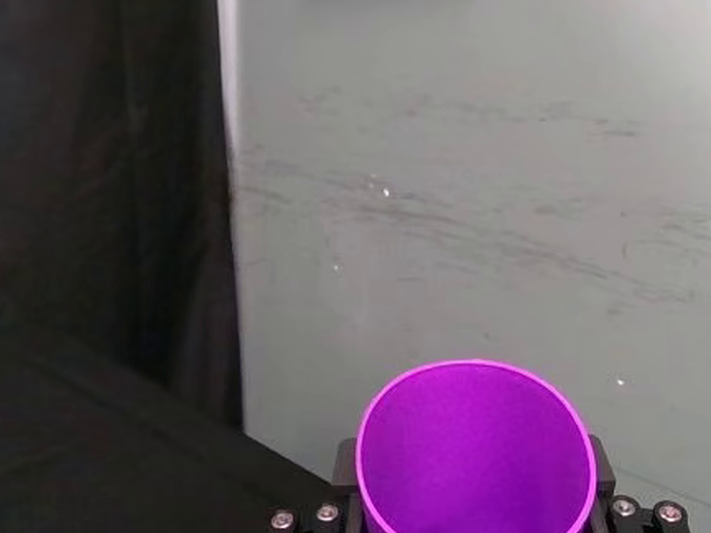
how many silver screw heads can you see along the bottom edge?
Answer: Four, two on each side.
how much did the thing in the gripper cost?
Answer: Can't tell what it cost from a photo.
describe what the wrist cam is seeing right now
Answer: A purple cup with a lighter pinkish rim is at the bottom of the frame, between black gripper parts. Behind it is a grey surface with dark scuff marks and a few small white specks. Dark black material fills the left side.
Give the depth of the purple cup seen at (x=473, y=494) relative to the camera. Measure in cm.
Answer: 17.3 cm
